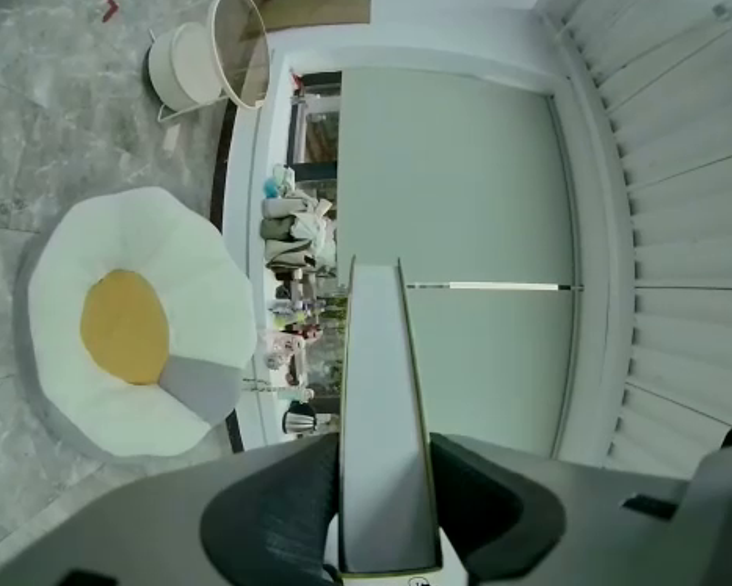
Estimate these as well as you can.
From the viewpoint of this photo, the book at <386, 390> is 100 millimetres away.
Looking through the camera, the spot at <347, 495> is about 69 millimetres away.
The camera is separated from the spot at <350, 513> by 64 millimetres.
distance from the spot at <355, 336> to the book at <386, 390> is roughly 32 millimetres
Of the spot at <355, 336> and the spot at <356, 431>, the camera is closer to the spot at <356, 431>.
